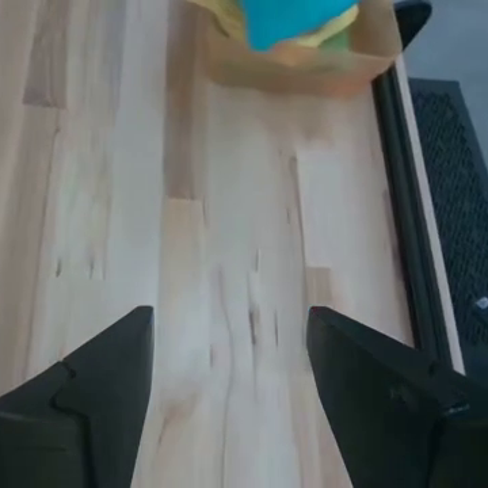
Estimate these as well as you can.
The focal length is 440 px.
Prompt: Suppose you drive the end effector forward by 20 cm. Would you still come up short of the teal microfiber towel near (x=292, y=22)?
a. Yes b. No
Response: a.

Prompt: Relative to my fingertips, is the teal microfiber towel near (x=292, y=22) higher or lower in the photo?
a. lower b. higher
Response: b.

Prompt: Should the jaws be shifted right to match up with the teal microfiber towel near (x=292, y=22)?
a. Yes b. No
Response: a.

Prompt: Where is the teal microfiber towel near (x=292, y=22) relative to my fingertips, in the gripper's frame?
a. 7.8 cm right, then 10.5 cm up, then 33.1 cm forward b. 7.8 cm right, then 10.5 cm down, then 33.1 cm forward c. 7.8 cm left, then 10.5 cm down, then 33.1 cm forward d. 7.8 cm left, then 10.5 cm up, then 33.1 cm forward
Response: a.

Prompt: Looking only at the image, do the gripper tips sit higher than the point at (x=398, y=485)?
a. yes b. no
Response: a.

